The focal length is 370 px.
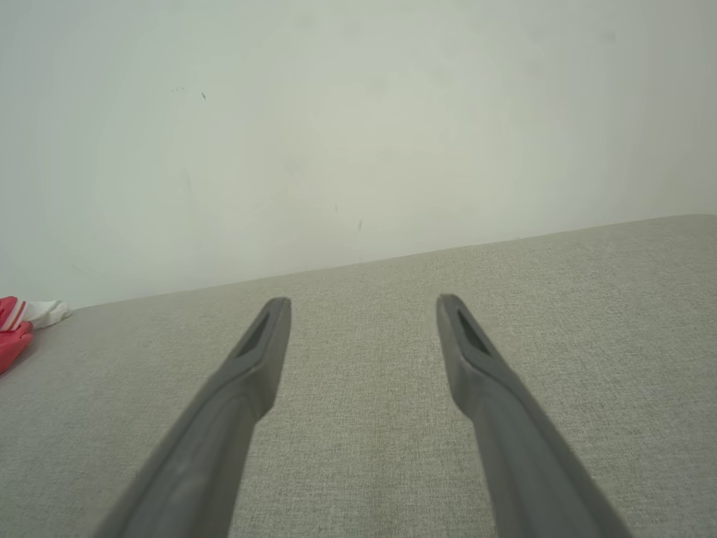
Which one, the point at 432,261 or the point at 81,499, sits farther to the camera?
the point at 432,261

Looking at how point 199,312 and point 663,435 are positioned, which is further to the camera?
point 199,312

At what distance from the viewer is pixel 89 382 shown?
35.1cm

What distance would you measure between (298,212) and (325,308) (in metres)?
0.298

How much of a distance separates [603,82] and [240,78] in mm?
516

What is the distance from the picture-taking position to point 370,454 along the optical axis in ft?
0.695

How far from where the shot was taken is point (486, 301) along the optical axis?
32.0 centimetres

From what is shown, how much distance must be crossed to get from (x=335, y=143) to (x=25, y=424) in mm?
500

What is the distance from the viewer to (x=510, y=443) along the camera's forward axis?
0.063 metres

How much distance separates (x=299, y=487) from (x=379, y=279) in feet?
0.809

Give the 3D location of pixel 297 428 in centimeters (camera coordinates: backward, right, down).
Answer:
(-24.0, -4.1, 10.8)

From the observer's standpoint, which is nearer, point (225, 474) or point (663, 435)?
point (225, 474)

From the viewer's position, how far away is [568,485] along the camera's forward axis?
5.3 cm

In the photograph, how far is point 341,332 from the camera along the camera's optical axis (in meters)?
0.328

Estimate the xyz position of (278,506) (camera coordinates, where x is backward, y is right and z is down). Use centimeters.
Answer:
(-19.7, -4.6, 13.4)

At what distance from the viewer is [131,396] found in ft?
1.030

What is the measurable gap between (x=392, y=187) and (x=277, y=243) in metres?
0.227

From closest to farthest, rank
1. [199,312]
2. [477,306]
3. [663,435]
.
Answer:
1. [663,435]
2. [477,306]
3. [199,312]

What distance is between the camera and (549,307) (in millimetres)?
292

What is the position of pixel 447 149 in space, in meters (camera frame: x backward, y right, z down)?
(-0.562, 0.135, -0.180)

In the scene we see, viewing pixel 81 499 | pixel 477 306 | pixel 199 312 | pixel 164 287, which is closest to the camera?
pixel 81 499

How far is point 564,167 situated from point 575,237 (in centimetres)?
18.0

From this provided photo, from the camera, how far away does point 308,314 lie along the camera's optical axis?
374 mm
